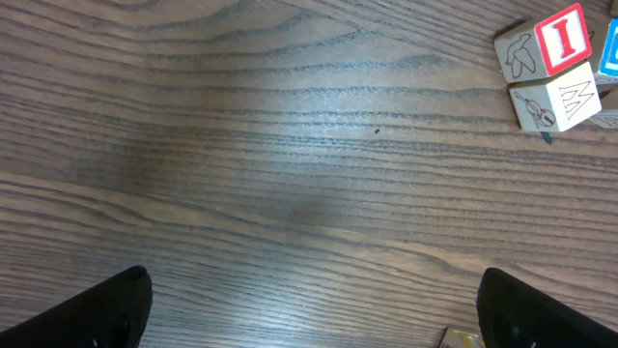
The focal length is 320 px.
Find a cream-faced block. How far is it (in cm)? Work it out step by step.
Position in the image: (556, 101)
Endpoints: (550, 79), (565, 130)
Span in the image = √((565 - 550)² + (130 - 79)²) = 53 px
Actual span ≈ 3.2 cm
Distance = focal length · actual span / span in the image = 320 · 3.2 / 53 = 19.3 cm
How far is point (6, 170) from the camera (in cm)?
16.3
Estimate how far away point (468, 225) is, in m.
0.216
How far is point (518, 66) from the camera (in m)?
0.187
